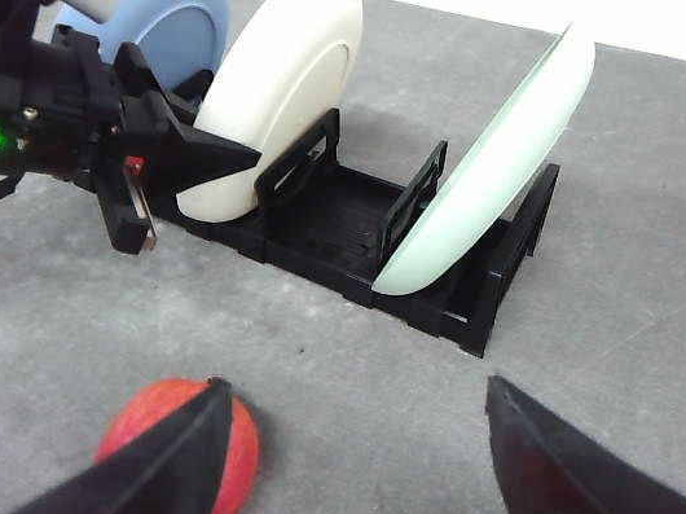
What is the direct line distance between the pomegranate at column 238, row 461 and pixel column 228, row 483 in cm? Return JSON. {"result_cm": 1.1}
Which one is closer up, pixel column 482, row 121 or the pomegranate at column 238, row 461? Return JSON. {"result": "pomegranate at column 238, row 461"}
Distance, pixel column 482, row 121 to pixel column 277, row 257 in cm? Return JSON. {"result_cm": 26.3}
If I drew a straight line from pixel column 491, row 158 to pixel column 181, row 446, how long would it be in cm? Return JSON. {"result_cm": 21.2}
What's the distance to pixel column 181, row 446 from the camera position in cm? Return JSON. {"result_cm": 9.5}
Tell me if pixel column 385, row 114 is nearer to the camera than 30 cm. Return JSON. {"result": false}
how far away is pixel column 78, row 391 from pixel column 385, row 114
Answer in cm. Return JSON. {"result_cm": 36.8}
